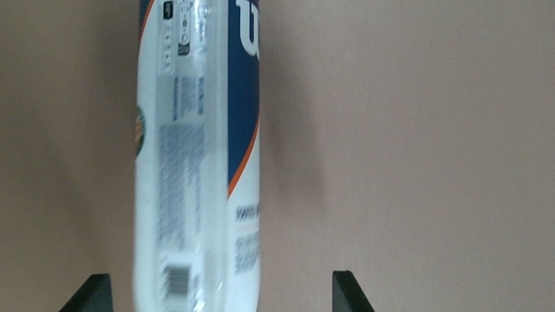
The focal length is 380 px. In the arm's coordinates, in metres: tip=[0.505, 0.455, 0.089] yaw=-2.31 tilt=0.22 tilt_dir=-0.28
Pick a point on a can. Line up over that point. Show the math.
Can: at (197, 151)
Going straight down, the gripper lands at: (223, 277)
Offset right in the image ≈ -0.010 m
Offset up in the image ≈ 0.056 m
Image right, in the arm's axes = (cos(yaw), sin(yaw)) = (cos(-2.31), sin(-2.31)) = (-0.674, -0.739)
Image up, in the arm's axes = (-sin(yaw), cos(yaw)) = (0.739, -0.674)
Move = offset right × image right + offset up × image up = -0.010 × (-0.674, -0.739) + 0.056 × (0.739, -0.674) = (0.048, -0.030) m
Goal = tip + move = (0.505, 0.455) + (0.048, -0.030) = (0.553, 0.425) m
Distance to move = √(0.048² + (-0.030)²) = 0.057 m
Lined up before the move (within 0.02 m)? 0.057 ≥ 0.02, so no
